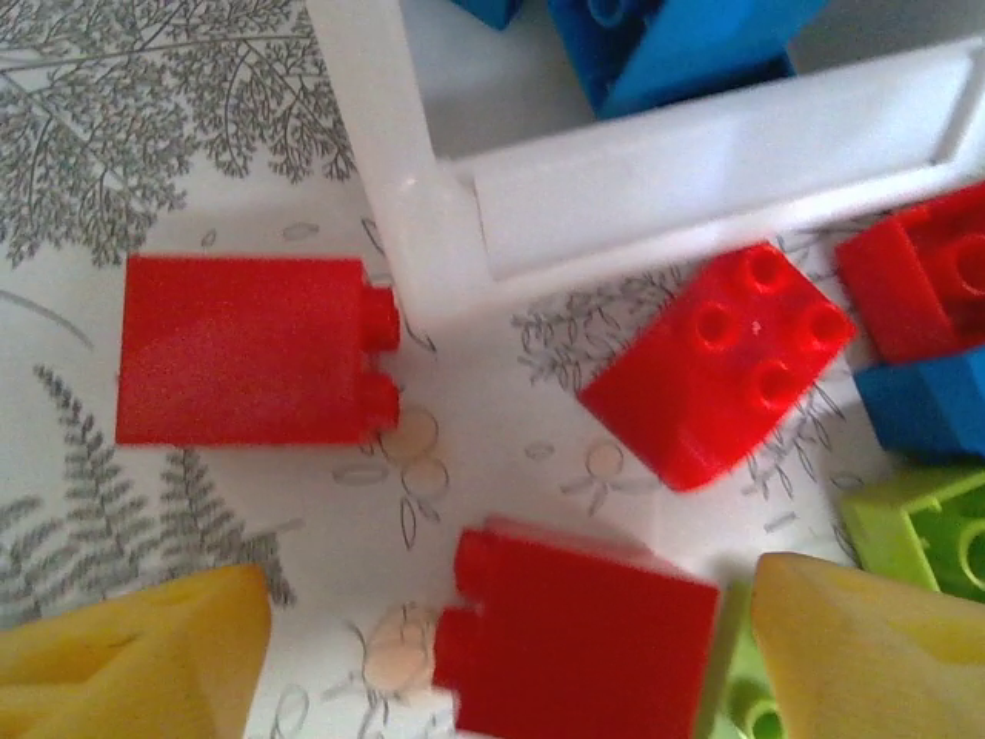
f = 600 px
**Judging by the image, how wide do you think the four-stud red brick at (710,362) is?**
roughly 32 mm

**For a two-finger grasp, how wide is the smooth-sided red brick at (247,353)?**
roughly 30 mm

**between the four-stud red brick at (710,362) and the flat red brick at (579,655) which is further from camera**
the four-stud red brick

